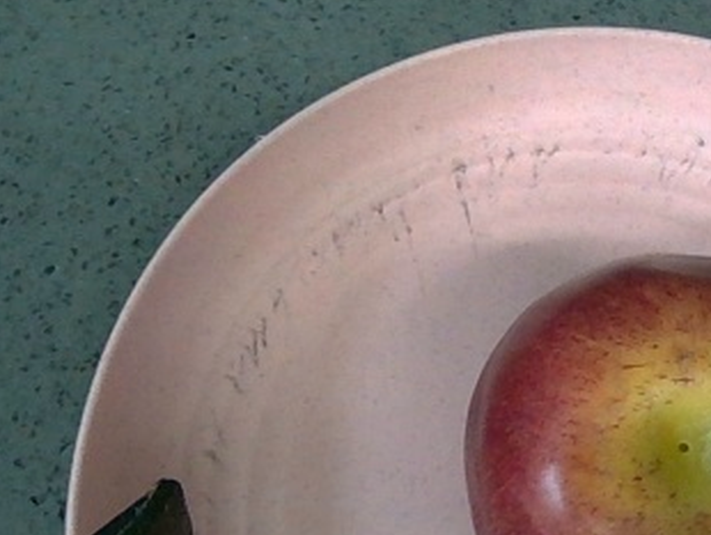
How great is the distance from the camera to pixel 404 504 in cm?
20.3

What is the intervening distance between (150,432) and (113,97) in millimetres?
112

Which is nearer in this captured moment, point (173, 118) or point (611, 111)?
point (611, 111)

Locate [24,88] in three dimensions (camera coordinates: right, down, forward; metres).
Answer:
(-0.095, -0.051, 0.281)

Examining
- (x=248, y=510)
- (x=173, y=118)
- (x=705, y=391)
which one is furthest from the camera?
(x=173, y=118)

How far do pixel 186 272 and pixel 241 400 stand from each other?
3.2 centimetres

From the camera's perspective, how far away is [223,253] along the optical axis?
0.22 metres

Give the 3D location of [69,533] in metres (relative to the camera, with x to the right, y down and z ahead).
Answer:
(-0.056, 0.053, 0.185)

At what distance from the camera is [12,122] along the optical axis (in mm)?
275

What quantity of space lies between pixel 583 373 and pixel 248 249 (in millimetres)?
105

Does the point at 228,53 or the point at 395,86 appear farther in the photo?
the point at 228,53

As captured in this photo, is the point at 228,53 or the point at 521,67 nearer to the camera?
the point at 521,67

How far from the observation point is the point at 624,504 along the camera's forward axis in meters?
0.13

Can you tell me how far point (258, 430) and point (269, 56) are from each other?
0.12 m

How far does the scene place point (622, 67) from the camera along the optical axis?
230 millimetres

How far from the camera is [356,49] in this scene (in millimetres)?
274

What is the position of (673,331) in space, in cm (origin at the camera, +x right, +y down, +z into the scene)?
(5.1, 1.0, 14.3)

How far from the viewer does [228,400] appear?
0.22 m

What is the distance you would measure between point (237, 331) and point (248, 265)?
0.054 feet

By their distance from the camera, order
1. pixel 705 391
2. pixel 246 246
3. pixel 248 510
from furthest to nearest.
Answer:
pixel 246 246, pixel 248 510, pixel 705 391

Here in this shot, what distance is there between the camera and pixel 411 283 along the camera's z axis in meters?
0.23

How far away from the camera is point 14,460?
0.22 meters

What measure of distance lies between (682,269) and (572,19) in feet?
0.46
